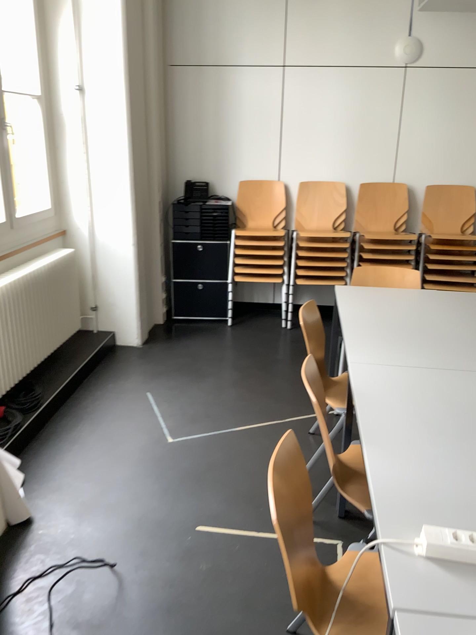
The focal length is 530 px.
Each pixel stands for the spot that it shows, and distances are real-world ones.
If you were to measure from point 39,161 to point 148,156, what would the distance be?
1.04 m

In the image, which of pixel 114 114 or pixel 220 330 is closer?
pixel 114 114

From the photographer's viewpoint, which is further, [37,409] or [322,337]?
[37,409]

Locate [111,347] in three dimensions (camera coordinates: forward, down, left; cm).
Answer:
(409, 28, 97)

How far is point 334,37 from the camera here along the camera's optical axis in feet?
14.3

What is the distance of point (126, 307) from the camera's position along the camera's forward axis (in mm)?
4051

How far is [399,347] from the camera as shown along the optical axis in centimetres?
231

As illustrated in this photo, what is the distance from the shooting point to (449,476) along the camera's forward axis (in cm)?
142

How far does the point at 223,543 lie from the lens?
2168 mm

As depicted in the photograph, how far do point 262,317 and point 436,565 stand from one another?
147 inches

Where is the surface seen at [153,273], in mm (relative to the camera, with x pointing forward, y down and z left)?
(4543, -322, 713)

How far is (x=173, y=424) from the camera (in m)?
3.07

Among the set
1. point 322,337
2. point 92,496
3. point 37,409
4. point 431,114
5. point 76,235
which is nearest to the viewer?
point 92,496

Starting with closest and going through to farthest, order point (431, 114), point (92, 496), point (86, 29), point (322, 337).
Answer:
1. point (92, 496)
2. point (322, 337)
3. point (86, 29)
4. point (431, 114)

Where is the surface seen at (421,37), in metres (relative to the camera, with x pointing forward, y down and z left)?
(4.29, -2.21, -1.49)

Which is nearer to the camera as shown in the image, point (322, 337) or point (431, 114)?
point (322, 337)

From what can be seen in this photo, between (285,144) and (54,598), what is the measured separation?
12.6ft

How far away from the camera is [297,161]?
4.68m

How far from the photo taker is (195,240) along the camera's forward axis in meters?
4.59

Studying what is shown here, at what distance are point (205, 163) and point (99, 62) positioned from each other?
142cm

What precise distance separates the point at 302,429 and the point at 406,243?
88.3 inches

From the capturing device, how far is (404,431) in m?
1.64

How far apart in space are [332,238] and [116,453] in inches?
98.7
